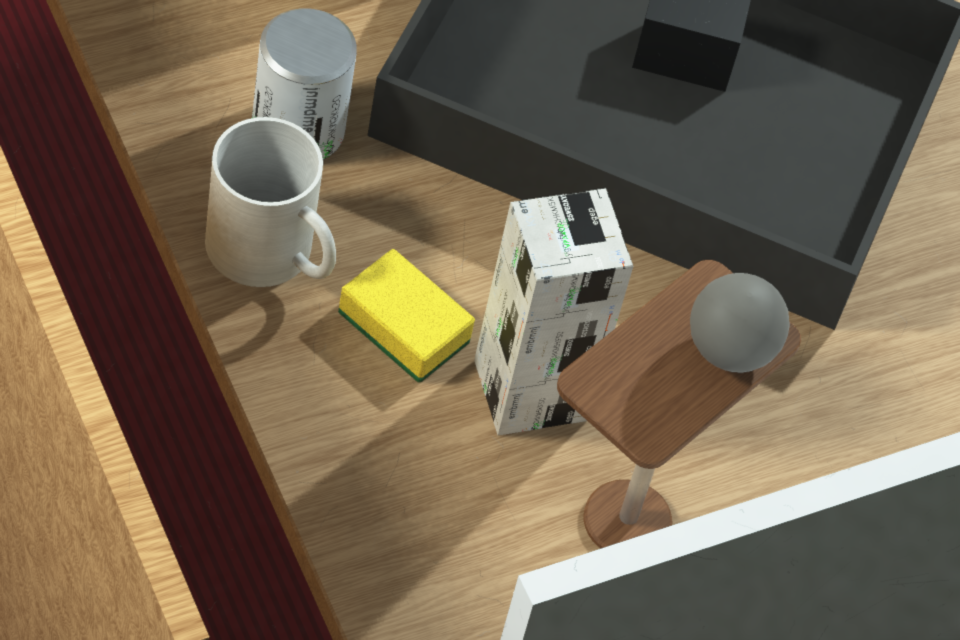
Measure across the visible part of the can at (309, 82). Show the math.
Physical size ≈ 7.3 cm
Endpoints: (256, 75), (350, 89)
Size in pixels = sqrt((350 - 256)^2 + (89 - 75)^2) = 95 px
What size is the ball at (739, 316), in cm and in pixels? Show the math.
Physical size ≈ 6.5 cm
Endpoints: (739, 273), (739, 371)
Size in pixels = 371 - 273 = 98 px
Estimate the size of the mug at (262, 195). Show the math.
Physical size ≈ 13.0 cm
Endpoints: (251, 119), (276, 284)
Size in pixels = sqrt((276 - 251)^2 + (284 - 119)^2) = 167 px
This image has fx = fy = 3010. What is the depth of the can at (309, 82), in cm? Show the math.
Distance = focal length * physical size / size in pixels = 3010 * 7.3 / 95 = 231.3 cm
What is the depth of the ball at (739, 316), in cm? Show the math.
Distance = focal length * physical size / size in pixels = 3010 * 6.5 / 98 = 199.6 cm
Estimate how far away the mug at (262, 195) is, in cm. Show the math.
Distance = focal length * physical size / size in pixels = 3010 * 13.0 / 167 = 234.3 cm
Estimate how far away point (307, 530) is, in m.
2.19
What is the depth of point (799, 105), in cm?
246.6
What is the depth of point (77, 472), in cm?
191.5
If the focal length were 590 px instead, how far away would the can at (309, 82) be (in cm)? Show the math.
Distance = focal length * physical size / size in pixels = 590 * 7.3 / 95 = 45.3 cm
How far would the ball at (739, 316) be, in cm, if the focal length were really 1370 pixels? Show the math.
Distance = focal length * physical size / size in pixels = 1370 * 6.5 / 98 = 90.9 cm
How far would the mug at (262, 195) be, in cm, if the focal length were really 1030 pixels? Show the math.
Distance = focal length * physical size / size in pixels = 1030 * 13.0 / 167 = 80.2 cm
